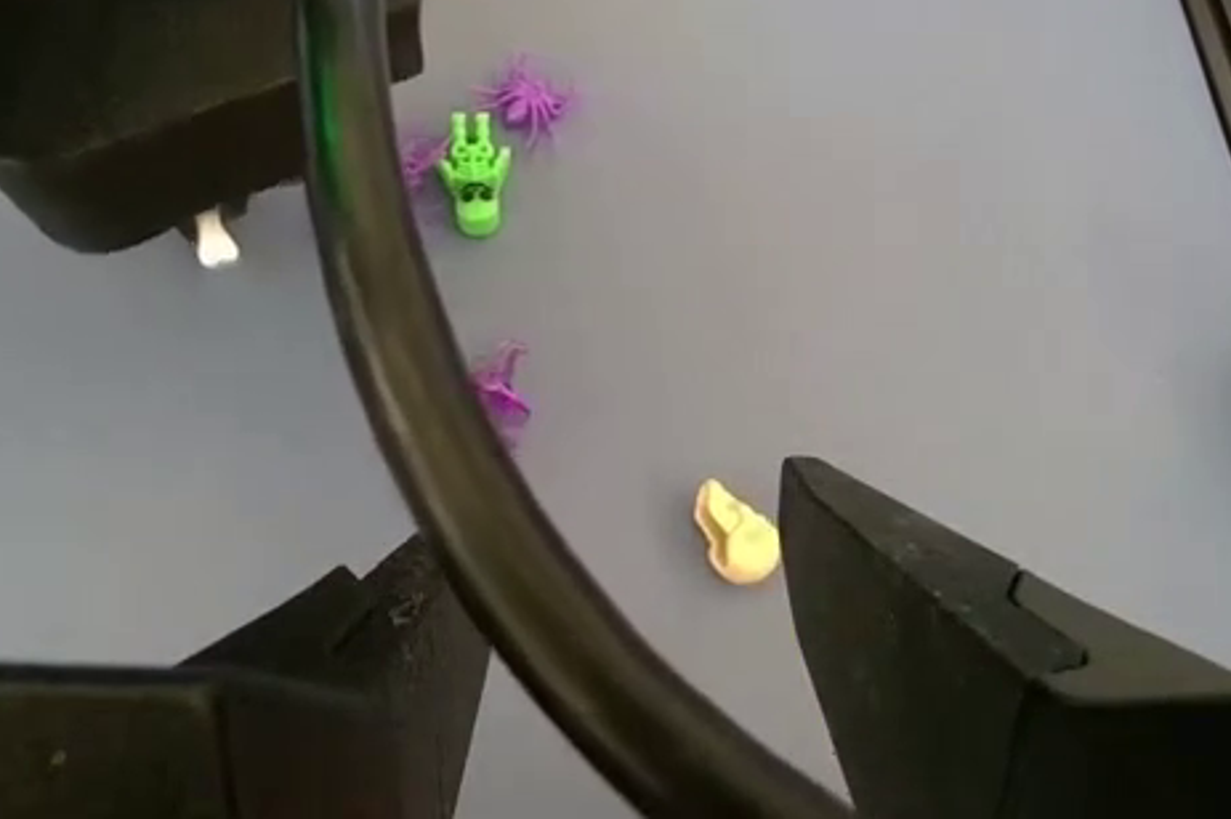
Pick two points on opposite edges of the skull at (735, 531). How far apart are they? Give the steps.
Real span ≈ 1.7 cm
Endpoints: (710, 567), (751, 509)
Apparent span = sqrt((751 - 710)^2 + (567 - 509)^2) = 71 px
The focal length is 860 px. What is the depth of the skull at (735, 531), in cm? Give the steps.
Distance from the camera = focal length * real span / apparent span = 860 * 1.7 / 71 = 20.6 cm
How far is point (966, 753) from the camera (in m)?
0.07
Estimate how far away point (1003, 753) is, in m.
0.06
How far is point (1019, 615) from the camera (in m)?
0.07
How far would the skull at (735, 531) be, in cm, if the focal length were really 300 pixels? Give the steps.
Distance from the camera = focal length * real span / apparent span = 300 * 1.7 / 71 = 7.2 cm
